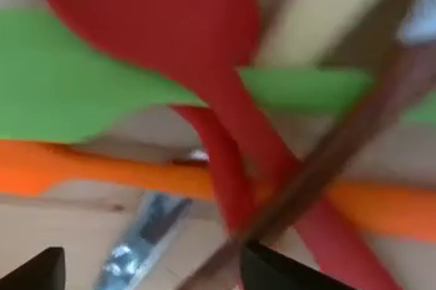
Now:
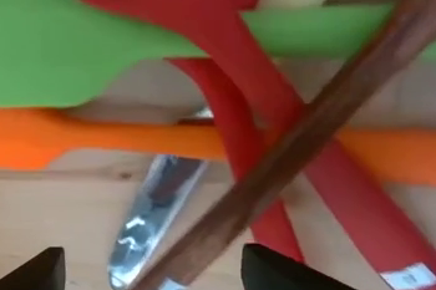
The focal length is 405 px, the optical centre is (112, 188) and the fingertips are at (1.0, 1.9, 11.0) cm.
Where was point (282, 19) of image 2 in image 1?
[276, 77]
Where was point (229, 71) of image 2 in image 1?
[226, 122]
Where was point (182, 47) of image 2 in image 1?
[183, 96]
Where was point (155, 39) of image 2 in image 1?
[157, 87]
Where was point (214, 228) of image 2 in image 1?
[214, 274]
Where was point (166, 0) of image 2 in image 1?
[172, 55]
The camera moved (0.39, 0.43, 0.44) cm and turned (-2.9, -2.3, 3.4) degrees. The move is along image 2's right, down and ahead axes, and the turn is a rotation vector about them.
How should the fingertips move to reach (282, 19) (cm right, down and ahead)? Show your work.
In image 1: (276, 77)
Lens distortion: small
With the camera's turn undone = (276, 77) rotated by (2.9, 2.3, -3.4) degrees = (290, 42)
Parallax in y = 42 - 19 = 23 px
Pixels from centre = 42 - 188 = -146 px
Depth = (focal length × move down - pixels from centre × move ahead) / parallax = (405 × 0.43 - (-146) × 0.44) / 23 = (174.15 - (-64.24)) / 23 = 238.39 / 23 = 10.4 cm
Right of the camera = (x - centre x) × depth / focal length = (282 - 112) × 10.4 / 405 = 4.4 cm
Down from the camera = (y - centre y) × depth / focal length = (19 - 188) × 10.4 / 405 = -4.3 cm
Offset = (right, down, depth) - fingertips = (4.4, -4.3, 10.4) - (1.0, 1.9, 11.0) = (3.4, -6.2, -0.6) cm
Is that point where the fingertips would close? no
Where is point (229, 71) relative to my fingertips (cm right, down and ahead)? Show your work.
In image 1: (226, 122)
Lens distortion: small
With the camera's turn undone = (226, 122) rotated by (2.9, 2.3, -3.4) degrees = (240, 93)
Parallax in y = 93 - 71 = 22 px
Pixels from centre = 93 - 188 = -95 px
Depth = (focal length × move down - pixels from centre × move ahead) / parallax = (405 × 0.43 - (-95) × 0.44) / 22 = (174.15 - (-41.8)) / 22 = 215.95 / 22 = 9.8 cm
Right of the camera = (x - centre x) × depth / focal length = (229 - 112) × 9.8 / 405 = 2.8 cm
Down from the camera = (y - centre y) × depth / focal length = (71 - 188) × 9.8 / 405 = -2.8 cm
Offset = (right, down, depth) - fingertips = (2.8, -2.8, 9.8) - (1.0, 1.9, 11.0) = (1.8, -4.7, -1.2) cm
Is that point where the fingertips would close? no
